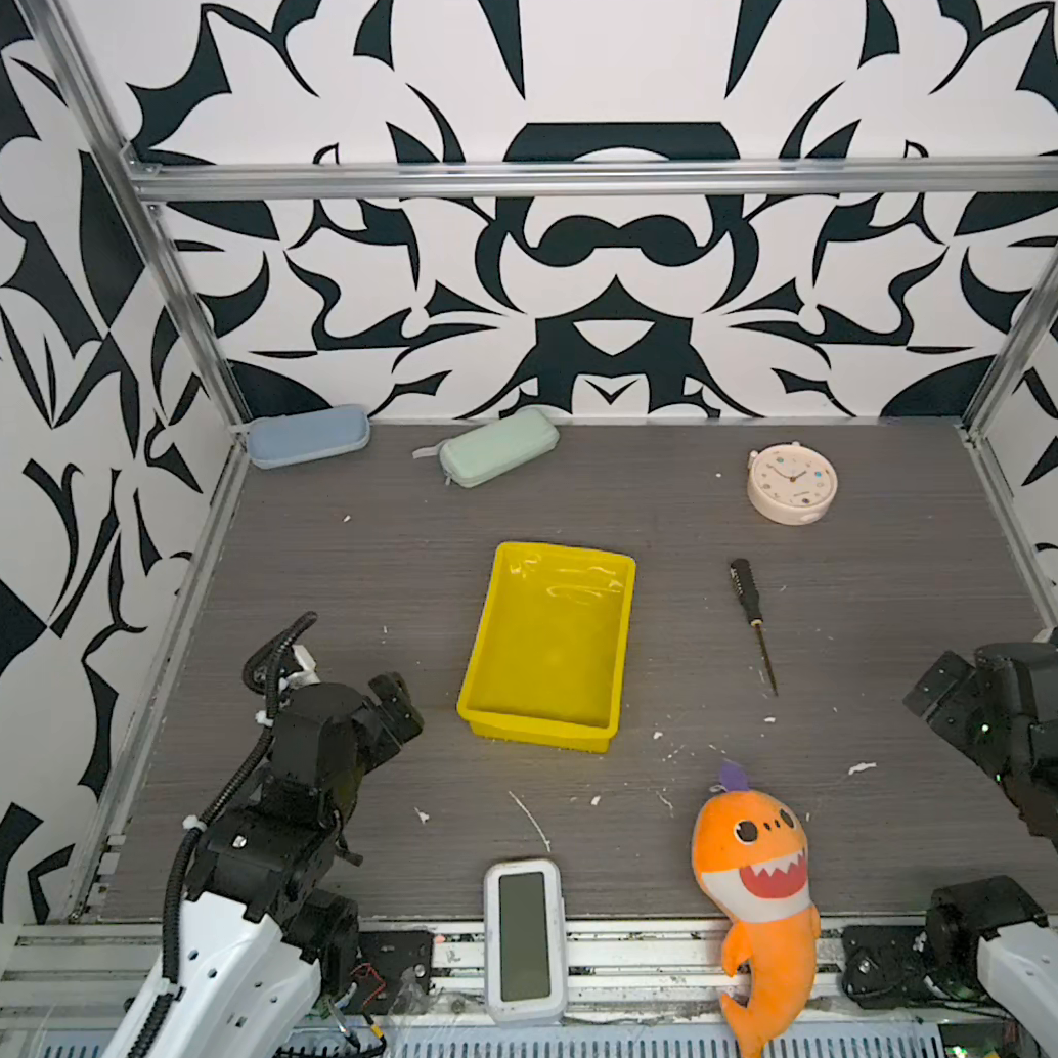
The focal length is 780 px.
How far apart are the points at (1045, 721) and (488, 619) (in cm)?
58.1
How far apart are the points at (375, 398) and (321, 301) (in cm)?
18.7
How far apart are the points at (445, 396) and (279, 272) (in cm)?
30.1
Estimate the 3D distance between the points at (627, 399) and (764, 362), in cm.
22.1
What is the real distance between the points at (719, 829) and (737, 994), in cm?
15.1
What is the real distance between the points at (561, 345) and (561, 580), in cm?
36.7
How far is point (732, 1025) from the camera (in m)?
0.708
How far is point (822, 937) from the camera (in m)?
0.779
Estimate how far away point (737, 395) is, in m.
1.250
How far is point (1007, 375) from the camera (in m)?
1.176
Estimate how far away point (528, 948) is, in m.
0.725
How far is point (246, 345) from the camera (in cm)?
115.9
